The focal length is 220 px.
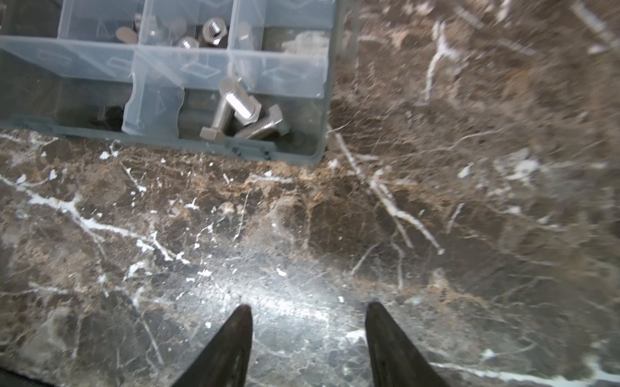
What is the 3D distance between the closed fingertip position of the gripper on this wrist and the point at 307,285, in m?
0.105

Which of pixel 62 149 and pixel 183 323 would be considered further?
pixel 62 149

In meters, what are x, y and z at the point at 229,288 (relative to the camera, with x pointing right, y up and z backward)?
(-0.074, -0.084, -0.204)

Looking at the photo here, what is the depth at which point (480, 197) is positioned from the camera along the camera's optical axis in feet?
0.610

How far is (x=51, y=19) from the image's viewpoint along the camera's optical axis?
0.729 ft

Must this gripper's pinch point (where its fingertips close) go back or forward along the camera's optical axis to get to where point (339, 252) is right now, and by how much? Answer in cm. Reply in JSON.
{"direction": "forward", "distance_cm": 10.1}

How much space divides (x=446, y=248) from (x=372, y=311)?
0.133 metres

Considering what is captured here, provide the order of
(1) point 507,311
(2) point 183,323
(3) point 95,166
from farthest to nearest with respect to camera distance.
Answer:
1. (3) point 95,166
2. (2) point 183,323
3. (1) point 507,311

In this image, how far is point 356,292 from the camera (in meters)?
0.191

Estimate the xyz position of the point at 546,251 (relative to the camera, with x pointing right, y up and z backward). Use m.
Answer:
(0.193, -0.045, -0.178)

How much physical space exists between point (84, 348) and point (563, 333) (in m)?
0.427

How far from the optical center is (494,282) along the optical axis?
18.0 centimetres

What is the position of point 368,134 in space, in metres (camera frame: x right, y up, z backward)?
(0.054, 0.049, -0.200)

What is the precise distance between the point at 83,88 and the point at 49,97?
32 millimetres

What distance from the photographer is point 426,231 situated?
0.189m

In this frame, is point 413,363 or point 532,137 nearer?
point 413,363

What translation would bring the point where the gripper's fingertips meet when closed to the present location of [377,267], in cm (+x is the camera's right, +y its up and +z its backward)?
(6.1, -1.1, -9.6)

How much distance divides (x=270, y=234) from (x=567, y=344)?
0.831 feet

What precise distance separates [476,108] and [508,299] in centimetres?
15.2

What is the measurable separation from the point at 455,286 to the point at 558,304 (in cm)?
7.8

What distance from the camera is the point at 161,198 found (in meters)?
0.218

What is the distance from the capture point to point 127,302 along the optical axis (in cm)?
21.3

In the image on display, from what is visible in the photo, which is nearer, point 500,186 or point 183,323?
point 500,186

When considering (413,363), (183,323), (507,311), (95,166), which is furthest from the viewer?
(95,166)

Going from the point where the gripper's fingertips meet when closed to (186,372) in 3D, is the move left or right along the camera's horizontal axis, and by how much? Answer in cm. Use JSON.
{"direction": "left", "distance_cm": 3.3}

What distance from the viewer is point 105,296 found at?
21.7 cm

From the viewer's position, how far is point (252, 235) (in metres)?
0.205
